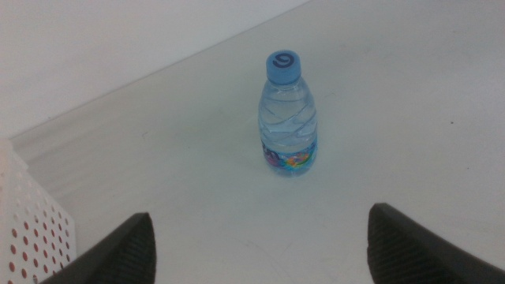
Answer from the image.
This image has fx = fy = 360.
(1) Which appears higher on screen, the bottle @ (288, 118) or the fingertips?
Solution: the bottle @ (288, 118)
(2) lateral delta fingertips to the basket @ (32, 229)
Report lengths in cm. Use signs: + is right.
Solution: -21.4
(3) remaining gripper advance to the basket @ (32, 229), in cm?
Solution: 19.1
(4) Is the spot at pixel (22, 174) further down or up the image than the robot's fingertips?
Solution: up
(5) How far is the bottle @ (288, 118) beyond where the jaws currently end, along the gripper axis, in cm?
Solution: 25.6
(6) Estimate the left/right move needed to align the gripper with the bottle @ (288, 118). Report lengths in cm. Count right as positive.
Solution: 3.3
